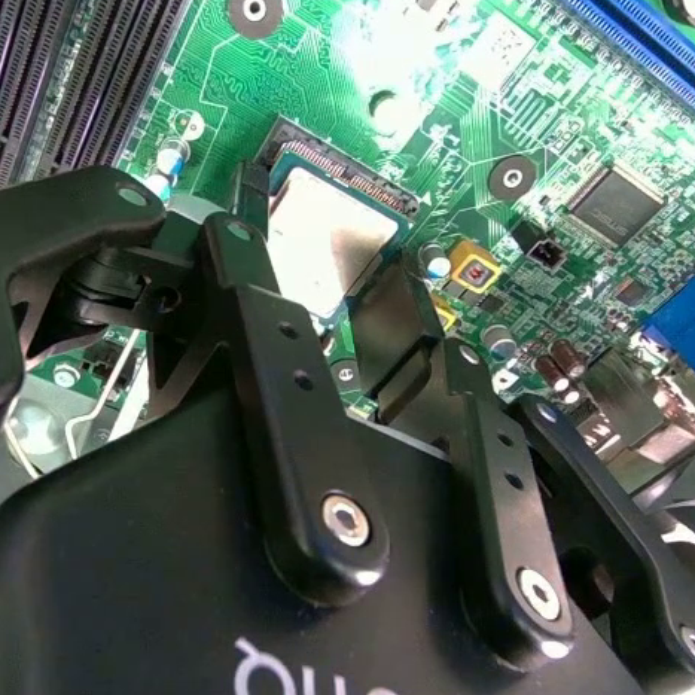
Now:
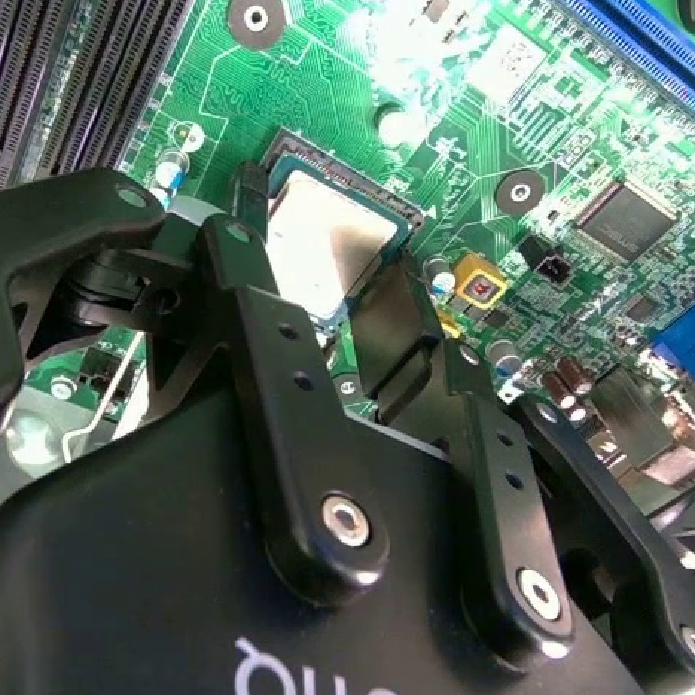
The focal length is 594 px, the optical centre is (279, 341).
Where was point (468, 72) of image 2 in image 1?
[460, 59]
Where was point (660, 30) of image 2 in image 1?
[644, 16]
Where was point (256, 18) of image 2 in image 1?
[255, 8]
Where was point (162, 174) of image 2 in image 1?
[164, 162]
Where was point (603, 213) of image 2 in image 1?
[593, 198]
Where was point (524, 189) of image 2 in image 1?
[516, 175]
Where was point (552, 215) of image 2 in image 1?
[544, 200]
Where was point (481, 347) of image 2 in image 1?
[476, 332]
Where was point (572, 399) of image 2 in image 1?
[565, 382]
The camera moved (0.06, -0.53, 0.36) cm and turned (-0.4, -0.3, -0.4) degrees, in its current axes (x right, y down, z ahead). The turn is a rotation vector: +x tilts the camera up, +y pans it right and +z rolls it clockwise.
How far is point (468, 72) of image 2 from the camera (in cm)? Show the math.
Match in image 1: (460, 59)
Lens distortion: small
Corrected for the turn = (460, 59) rotated by (0.4, 0.3, 0.4) degrees = (466, 55)
Parallax in y = 55 − 72 = -17 px
Pixels from centre = 55 − 341 = -286 px
Depth = (focal length × move down − pixels from centre × move ahead) / parallax = (594 × (-0.53) − (-286) × 0.36) / (-17) = (-314.82 − (-102.96)) / (-17) = -211.86 / (-17) = 12.5 cm
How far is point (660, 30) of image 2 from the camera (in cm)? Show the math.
Match in image 1: (644, 16)
Lens distortion: too large to triangulate
Depth by eye ≈ 11.4 cm
